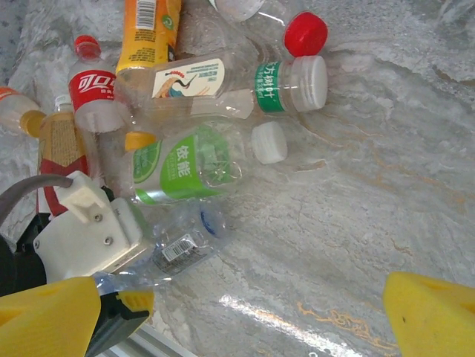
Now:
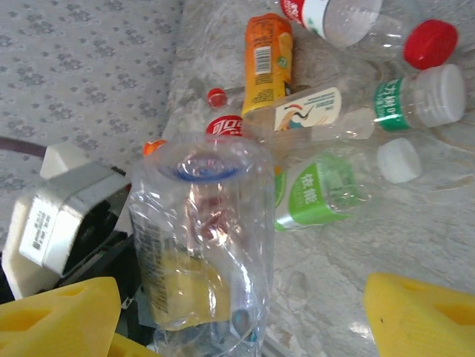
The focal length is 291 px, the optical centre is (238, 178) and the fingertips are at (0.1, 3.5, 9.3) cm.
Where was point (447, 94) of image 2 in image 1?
[315, 82]
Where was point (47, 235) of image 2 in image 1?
out of view
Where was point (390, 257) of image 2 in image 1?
[254, 231]
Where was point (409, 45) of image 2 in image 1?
[289, 32]
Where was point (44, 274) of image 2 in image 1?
out of view
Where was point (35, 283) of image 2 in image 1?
out of view
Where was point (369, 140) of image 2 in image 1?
[247, 120]
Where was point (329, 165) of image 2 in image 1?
[206, 139]
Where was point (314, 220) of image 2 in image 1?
[186, 194]
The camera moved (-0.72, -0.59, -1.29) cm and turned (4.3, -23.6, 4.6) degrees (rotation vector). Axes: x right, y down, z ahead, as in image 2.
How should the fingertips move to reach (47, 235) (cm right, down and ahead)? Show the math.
Same point in image 1: out of view, so can't triangulate
Estimated depth ≈ 12.5 cm
Right of the camera = (x - centre x) × depth / focal length = (47 - 238) × 12.5 / 291 = -8.2 cm
Down from the camera = (y - centre y) × depth / focal length = (235 - 178) × 12.5 / 291 = 2.4 cm
From the fingertips = (right, down, depth) - fingertips = (-8.2, 2.4, 12.5) - (0.1, 3.5, 9.3) = (-8.3, -1.1, 3.2) cm
Between the fingers? no
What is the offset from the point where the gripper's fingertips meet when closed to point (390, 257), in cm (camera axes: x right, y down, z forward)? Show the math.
Same point in image 1: (254, 231)
Lens distortion: small
Without the rotation = (254, 231) rotated by (-4.3, 23.6, -4.6) degrees = (392, 255)
Parallax in x = 392 - 390 = 2 px, too small to triangulate
Estimated depth ≈ 24.2 cm
Right of the camera ≈ 12.8 cm
Down from the camera ≈ 6.6 cm
From the fingertips = (right, down, depth) - fingertips = (12.8, 6.6, 24.2) - (0.1, 3.5, 9.3) = (12.7, 3.1, 14.9) cm
Between the fingers? no
